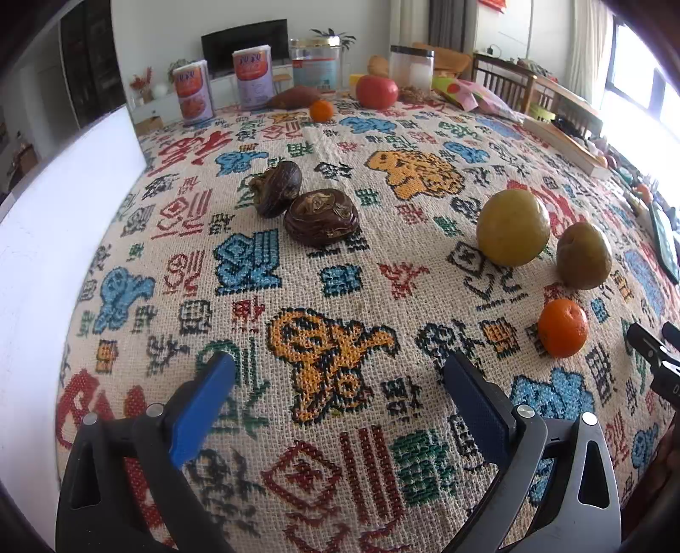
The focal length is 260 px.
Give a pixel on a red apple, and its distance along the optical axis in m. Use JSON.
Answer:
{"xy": [376, 92], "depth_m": 0.319}

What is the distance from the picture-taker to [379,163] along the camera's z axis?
0.225 meters

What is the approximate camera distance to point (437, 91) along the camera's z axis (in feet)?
1.371

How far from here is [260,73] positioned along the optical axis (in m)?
0.314

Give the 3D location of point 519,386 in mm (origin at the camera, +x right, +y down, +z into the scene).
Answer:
(91, 52, 99)

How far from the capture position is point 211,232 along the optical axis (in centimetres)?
16.9

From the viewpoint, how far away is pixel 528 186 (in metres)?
0.218

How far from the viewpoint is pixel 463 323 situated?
123 mm

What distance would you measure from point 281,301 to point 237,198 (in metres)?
0.110

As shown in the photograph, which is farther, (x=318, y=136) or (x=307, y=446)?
(x=318, y=136)

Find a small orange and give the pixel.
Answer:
(563, 328)

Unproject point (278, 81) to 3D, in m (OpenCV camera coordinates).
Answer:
(-0.520, -1.806, 1.818)

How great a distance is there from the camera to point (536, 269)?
145 millimetres

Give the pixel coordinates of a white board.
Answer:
[64,238]

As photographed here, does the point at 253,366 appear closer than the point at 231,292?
Yes

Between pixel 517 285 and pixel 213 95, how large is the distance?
2868mm

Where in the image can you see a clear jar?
(411, 66)

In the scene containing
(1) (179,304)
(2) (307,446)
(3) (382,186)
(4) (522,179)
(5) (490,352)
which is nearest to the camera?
(2) (307,446)

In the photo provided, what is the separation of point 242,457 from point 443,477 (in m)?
0.083

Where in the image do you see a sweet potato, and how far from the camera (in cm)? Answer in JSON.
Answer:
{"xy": [293, 97], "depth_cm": 33.3}

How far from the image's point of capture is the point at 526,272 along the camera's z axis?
143 mm

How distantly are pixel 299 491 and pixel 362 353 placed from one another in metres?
0.068
